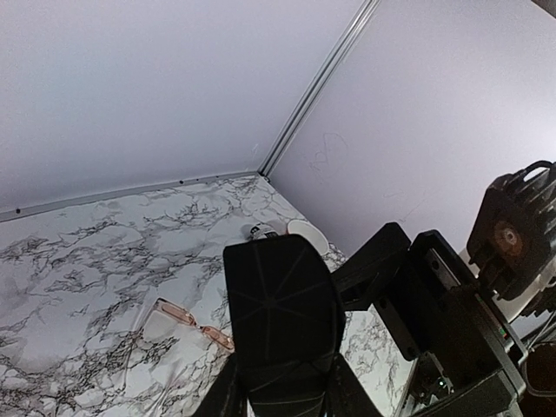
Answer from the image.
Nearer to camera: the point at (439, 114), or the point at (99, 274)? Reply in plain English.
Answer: The nearer one is the point at (99, 274).
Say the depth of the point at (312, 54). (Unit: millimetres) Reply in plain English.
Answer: The camera is 740 millimeters from the point at (312, 54).
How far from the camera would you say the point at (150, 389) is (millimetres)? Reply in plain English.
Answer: Estimated at 317 millimeters.
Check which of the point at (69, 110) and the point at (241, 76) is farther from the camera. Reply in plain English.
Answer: The point at (241, 76) is the more distant one.
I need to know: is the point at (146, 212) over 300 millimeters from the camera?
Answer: Yes
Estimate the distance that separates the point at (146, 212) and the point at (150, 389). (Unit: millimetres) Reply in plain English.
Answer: Around 357 millimeters, point to point.
